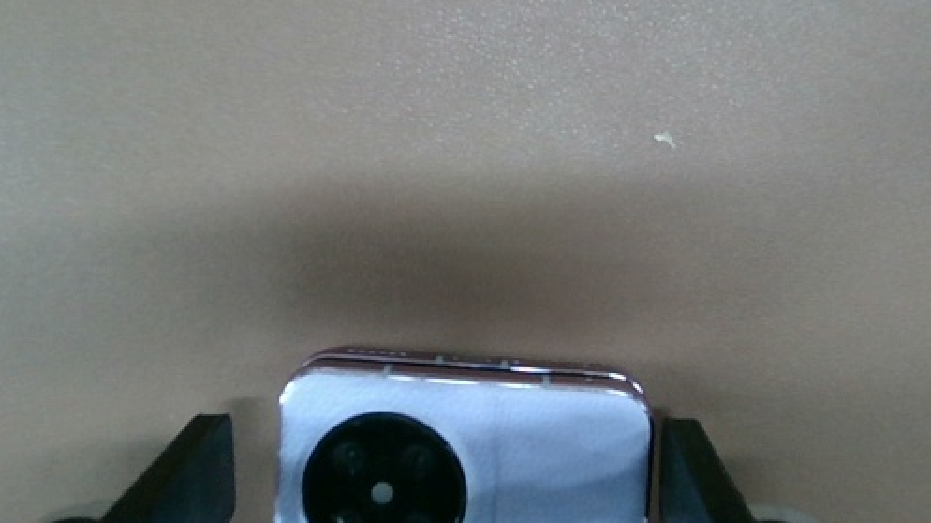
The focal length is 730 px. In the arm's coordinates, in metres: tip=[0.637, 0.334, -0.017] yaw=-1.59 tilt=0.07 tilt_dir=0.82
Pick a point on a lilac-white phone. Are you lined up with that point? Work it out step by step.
Lilac-white phone: pixel (444, 478)
Spot straight below the gripper: (449, 434)
Offset right in the picture ≈ 0.002 m
Offset up in the picture ≈ 0.001 m
Picture right, in the arm's axes = (cos(yaw), sin(yaw)) = (cos(-1.59), sin(-1.59)) = (-0.019, -1.000)
Picture up, in the arm's axes = (-sin(yaw), cos(yaw)) = (1.000, -0.019)
Move = offset right × picture right + offset up × picture up = 0.002 × (-0.019, -1.000) + 0.001 × (1.000, -0.019) = (0.001, -0.002) m
Goal = tip + move = (0.637, 0.334) + (0.001, -0.002) = (0.638, 0.332) m
Distance to move = √(0.001² + (-0.002)²) = 0.002 m
Lined up (within 0.02 m)? 0.002 < 0.02, so yes
